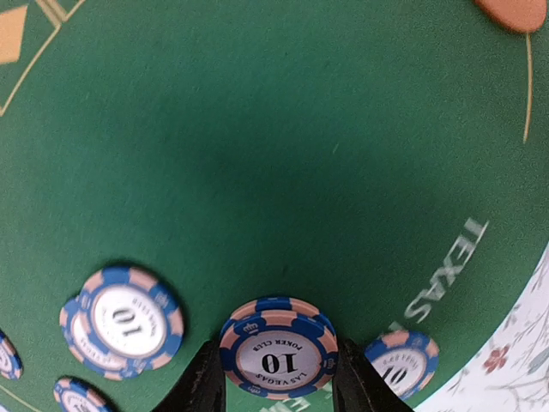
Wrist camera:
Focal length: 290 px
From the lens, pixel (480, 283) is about 9 centimeters away.
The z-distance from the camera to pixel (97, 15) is 7 centimeters.
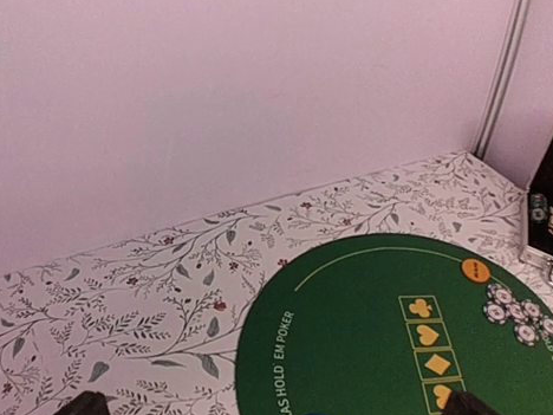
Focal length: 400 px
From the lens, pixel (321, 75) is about 59 centimeters away.
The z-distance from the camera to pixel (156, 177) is 55 centimeters.
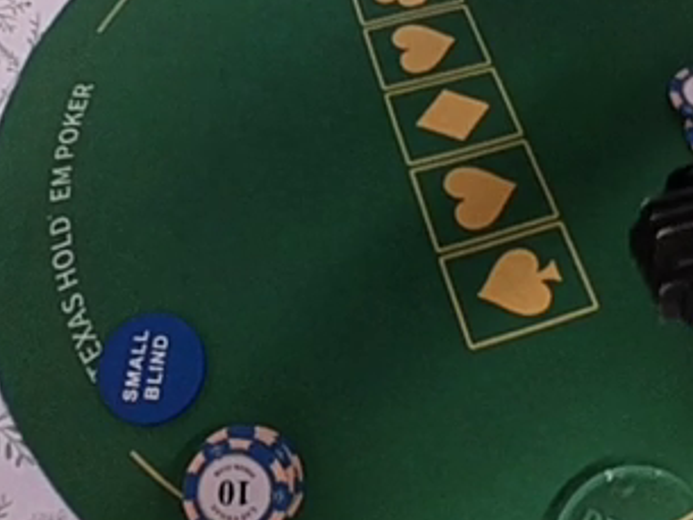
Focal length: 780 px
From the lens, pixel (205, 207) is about 35 centimeters away.
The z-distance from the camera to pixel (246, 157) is 36 centimeters.
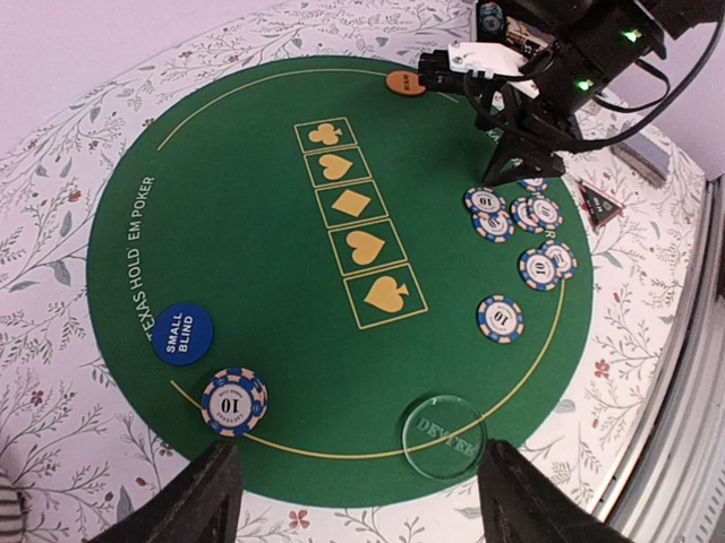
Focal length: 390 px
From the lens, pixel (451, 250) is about 32 centimeters away.
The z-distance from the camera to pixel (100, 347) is 25 centimeters.
